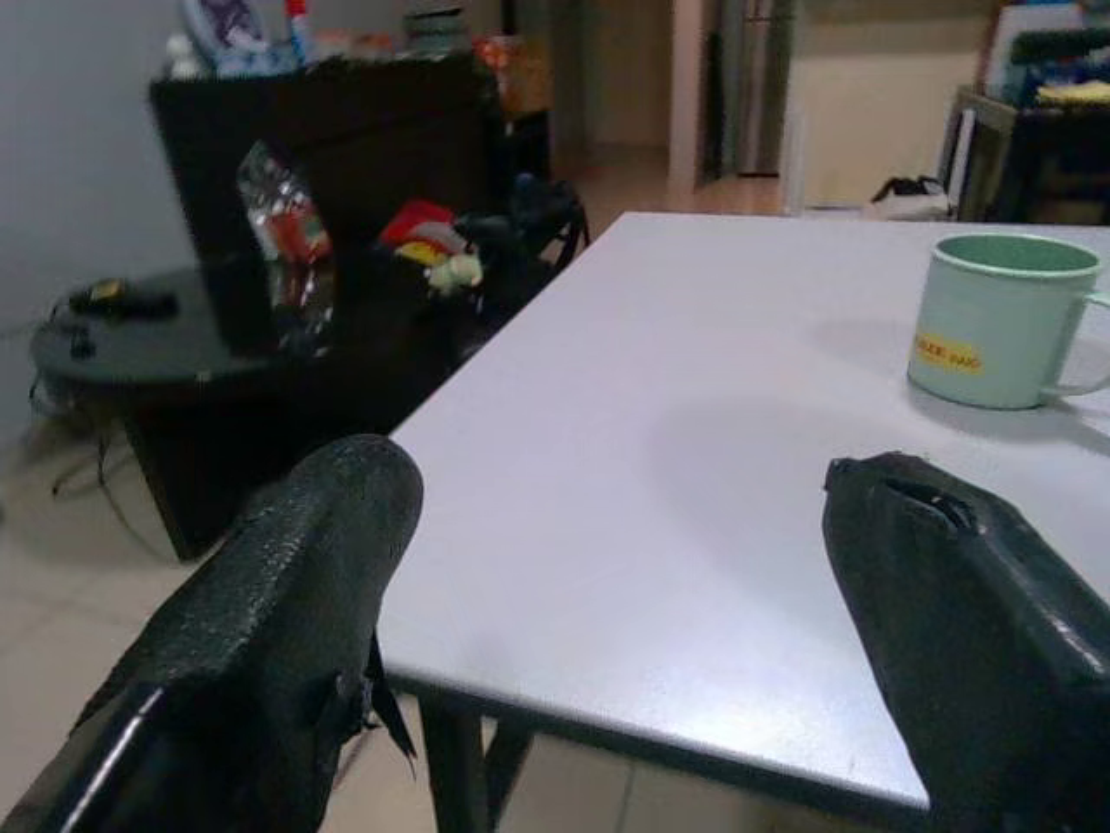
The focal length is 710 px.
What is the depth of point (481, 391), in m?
0.437
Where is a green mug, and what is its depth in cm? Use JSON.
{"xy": [998, 321], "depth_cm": 37.0}
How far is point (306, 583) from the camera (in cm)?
6.7
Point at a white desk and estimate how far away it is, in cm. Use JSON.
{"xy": [729, 504], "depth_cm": 33.3}
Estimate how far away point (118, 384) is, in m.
1.010
